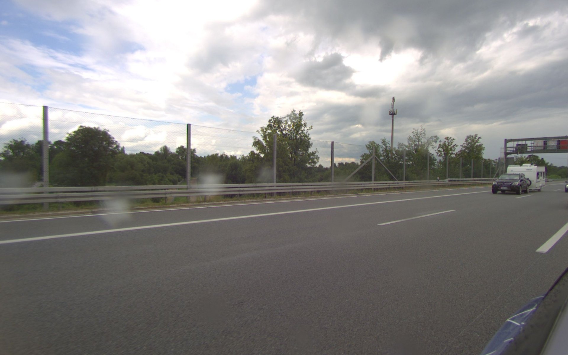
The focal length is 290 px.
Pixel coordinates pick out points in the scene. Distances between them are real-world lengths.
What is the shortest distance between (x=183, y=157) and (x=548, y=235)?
1451 cm

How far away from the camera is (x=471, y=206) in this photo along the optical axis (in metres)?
13.7

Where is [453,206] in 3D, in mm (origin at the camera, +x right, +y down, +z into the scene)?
(8035, 1434, 13569)

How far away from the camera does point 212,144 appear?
16.6m

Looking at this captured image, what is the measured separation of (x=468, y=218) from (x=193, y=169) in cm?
1264

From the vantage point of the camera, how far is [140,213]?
10744 mm

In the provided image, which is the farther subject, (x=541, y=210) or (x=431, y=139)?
(x=431, y=139)

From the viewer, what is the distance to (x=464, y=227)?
26.5 feet

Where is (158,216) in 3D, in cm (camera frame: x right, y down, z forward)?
(-421, 139, 1016)

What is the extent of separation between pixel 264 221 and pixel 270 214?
154 cm

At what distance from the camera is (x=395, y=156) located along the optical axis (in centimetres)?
6435

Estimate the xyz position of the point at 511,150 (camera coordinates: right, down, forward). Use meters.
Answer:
(46.01, -4.44, 58.33)

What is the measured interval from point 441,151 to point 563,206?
70.6 meters

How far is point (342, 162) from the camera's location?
79.3ft

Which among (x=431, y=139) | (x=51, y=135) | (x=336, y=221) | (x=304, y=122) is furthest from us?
(x=431, y=139)

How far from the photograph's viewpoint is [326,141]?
22.6 metres

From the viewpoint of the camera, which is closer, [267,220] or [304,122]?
[267,220]

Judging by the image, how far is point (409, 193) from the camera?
22643mm

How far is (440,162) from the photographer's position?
69085 mm

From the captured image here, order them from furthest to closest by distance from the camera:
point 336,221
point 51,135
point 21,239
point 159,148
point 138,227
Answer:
point 159,148
point 51,135
point 336,221
point 138,227
point 21,239

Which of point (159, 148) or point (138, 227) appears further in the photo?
point (159, 148)

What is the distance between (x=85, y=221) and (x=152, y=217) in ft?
6.18

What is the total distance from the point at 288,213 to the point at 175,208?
4.86 meters
